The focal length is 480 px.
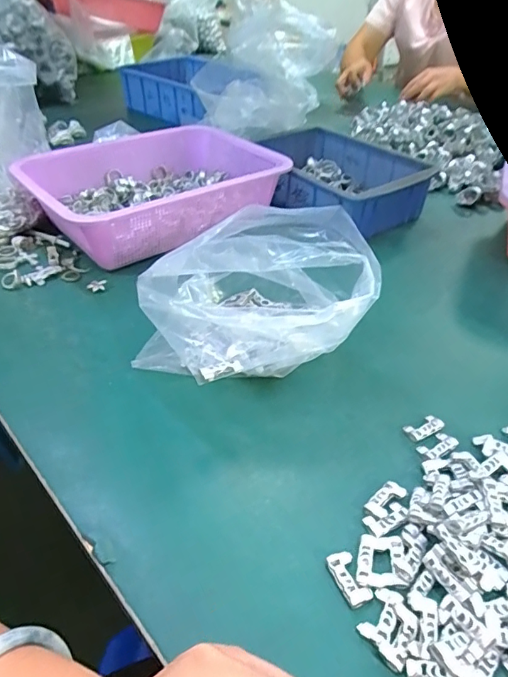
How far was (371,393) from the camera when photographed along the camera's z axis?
0.410 metres

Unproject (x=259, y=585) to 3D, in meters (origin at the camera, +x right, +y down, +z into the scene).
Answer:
(0.004, 0.147, 0.284)

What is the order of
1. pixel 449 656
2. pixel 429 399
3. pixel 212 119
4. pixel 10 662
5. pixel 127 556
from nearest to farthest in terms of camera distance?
pixel 10 662, pixel 449 656, pixel 127 556, pixel 429 399, pixel 212 119

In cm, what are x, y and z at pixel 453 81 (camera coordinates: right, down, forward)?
(43.7, -56.3, 104.7)

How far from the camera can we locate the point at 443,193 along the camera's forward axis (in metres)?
0.737

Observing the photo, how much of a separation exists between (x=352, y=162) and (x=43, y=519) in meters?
1.158

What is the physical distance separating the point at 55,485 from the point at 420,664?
0.813 ft

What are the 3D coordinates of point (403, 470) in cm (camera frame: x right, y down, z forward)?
(10.7, 9.5, 34.4)

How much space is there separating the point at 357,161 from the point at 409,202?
0.439 ft

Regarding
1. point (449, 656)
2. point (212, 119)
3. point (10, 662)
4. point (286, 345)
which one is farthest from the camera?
point (212, 119)

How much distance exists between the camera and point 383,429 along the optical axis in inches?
14.83

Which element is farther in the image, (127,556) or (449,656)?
(127,556)

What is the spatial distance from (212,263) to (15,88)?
0.369 meters

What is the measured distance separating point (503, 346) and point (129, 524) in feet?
1.231

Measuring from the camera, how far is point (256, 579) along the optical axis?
0.286 meters

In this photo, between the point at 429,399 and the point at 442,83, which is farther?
the point at 442,83

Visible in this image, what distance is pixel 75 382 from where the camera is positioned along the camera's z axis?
41.3cm

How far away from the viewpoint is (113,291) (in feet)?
1.695

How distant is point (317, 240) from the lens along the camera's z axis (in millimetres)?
381

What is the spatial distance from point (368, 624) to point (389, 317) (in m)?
0.303

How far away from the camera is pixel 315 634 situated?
26.3 cm

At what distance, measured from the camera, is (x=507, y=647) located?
251 millimetres
